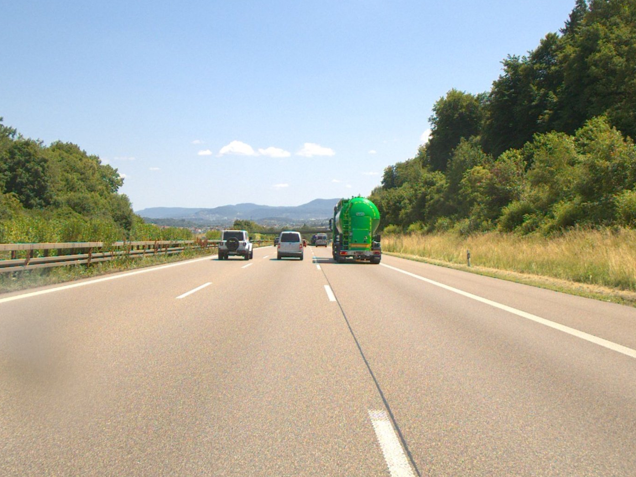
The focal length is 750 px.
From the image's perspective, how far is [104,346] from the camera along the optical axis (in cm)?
982

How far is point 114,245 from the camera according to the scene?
32.7 metres

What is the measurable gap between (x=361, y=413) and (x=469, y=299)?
39.7 feet

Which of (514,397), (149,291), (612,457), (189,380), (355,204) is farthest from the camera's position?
(355,204)

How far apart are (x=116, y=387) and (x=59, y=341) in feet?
11.1

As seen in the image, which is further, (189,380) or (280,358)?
(280,358)

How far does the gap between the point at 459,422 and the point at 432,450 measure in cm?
94

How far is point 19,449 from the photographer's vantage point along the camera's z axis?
5.13m

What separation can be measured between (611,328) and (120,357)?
26.6 feet

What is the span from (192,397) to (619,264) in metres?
21.1

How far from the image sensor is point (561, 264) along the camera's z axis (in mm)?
30336

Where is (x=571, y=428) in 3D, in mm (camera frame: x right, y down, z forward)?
(2026, 1451, 6045)

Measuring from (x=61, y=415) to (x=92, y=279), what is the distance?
59.5ft

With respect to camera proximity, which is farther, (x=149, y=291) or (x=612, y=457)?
(x=149, y=291)

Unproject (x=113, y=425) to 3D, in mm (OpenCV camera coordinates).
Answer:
(-1620, 1415, 5931)

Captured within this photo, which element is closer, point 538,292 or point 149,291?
point 149,291

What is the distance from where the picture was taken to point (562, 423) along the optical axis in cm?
617

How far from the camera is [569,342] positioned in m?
11.2

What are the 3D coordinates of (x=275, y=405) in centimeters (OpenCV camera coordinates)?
(-38, 141, 667)

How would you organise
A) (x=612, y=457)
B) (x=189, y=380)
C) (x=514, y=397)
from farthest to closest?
(x=189, y=380) > (x=514, y=397) > (x=612, y=457)

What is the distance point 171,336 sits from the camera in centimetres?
1089

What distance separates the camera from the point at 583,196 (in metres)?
42.0

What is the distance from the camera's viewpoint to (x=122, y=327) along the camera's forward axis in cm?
1187
